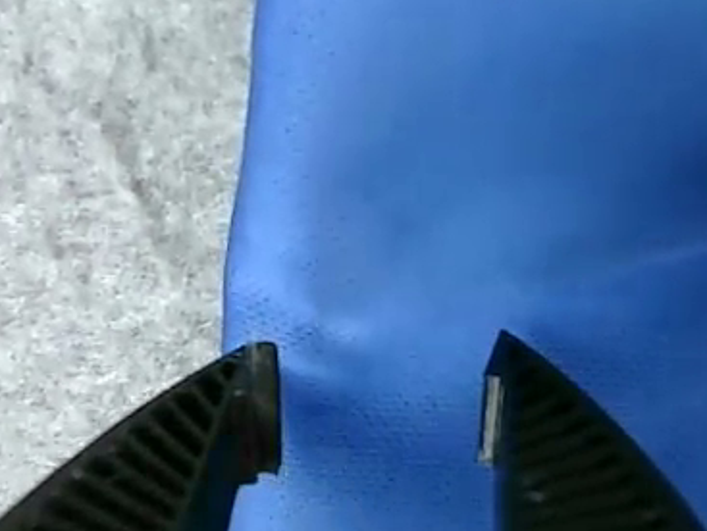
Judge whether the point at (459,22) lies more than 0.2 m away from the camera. no
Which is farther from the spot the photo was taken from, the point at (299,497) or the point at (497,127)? point at (299,497)
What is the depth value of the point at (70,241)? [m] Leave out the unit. 0.148
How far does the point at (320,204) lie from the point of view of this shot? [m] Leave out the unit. 0.134
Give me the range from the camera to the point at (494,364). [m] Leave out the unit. 0.126
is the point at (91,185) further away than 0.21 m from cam no
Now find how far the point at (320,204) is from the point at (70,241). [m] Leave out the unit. 0.046
